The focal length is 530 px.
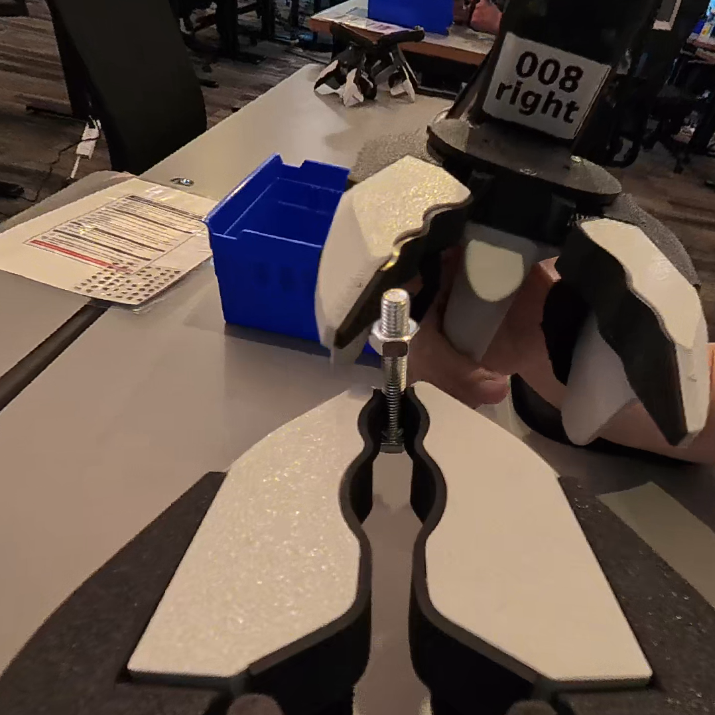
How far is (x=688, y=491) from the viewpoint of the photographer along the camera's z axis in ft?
1.37

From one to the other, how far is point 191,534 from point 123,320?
482 mm

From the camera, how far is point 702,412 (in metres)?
0.11

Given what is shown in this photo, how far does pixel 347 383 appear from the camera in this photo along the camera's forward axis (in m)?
0.49

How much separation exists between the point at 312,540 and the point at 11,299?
21.66 inches

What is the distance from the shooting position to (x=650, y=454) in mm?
450

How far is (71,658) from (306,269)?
42.8 centimetres

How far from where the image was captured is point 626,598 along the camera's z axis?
0.221ft

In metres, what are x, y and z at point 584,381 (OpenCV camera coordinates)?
(0.075, 0.009, 0.171)

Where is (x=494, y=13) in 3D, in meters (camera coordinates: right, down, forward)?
(0.507, -1.217, 2.060)

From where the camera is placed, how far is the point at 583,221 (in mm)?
170

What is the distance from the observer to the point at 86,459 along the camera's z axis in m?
0.38

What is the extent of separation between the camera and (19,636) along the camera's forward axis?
0.909 ft

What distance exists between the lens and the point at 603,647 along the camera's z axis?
0.201ft

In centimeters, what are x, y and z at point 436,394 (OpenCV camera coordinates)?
(1.8, 0.9, 11.9)
